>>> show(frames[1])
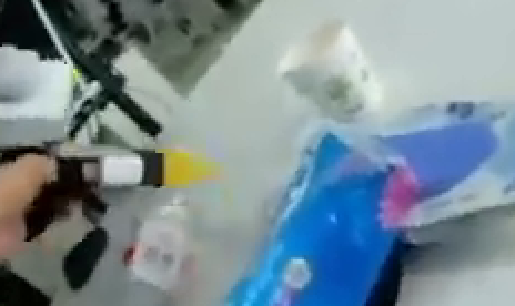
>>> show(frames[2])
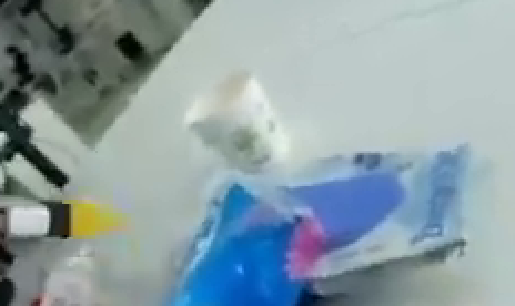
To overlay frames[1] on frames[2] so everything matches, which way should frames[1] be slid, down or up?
down

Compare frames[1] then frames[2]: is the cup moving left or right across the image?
left

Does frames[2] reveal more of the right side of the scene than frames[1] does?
yes

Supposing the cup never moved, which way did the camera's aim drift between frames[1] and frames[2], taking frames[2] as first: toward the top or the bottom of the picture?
the bottom

